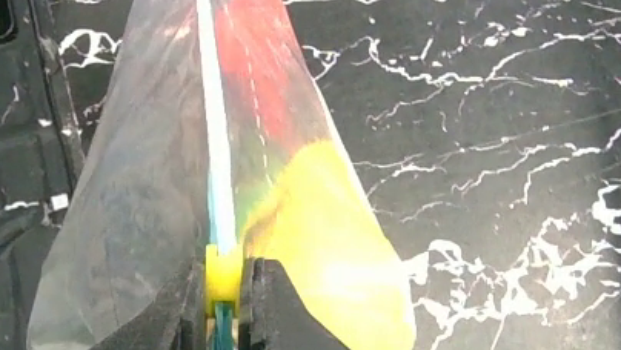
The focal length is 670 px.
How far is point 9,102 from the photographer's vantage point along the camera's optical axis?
0.422 meters

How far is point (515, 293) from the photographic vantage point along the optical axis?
1.390ft

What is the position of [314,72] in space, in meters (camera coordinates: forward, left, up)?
(0.443, -0.002, 0.067)

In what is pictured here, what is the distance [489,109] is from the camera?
1.479 ft

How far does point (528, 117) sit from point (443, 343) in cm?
15.9

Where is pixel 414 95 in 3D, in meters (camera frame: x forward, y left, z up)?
(0.448, -0.067, 0.052)

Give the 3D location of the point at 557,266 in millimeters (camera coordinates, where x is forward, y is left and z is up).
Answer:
(431, -155, -58)

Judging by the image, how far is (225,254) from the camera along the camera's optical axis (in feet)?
0.446

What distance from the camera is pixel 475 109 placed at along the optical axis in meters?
0.450

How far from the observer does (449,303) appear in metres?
0.418

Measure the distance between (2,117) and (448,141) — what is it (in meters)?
0.290

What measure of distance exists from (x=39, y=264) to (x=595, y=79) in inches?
15.11

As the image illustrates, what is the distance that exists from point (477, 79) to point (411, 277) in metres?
0.141

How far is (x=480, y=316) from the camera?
1.372 ft

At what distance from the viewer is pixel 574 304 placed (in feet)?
1.397

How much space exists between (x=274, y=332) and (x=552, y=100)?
0.403 meters

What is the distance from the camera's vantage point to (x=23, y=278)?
39.7 centimetres

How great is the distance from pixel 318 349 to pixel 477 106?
38.1 cm
